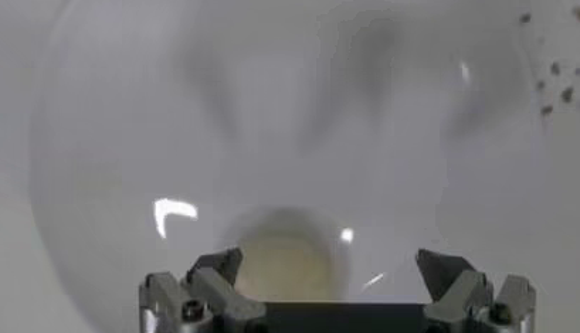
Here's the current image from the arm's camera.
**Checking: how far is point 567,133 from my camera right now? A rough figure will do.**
Approximately 31 centimeters

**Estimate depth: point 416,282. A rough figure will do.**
Approximately 32 centimeters

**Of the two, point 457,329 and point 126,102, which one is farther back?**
Point 126,102

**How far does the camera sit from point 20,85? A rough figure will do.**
Approximately 30 centimeters

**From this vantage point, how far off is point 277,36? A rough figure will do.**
Approximately 30 centimeters

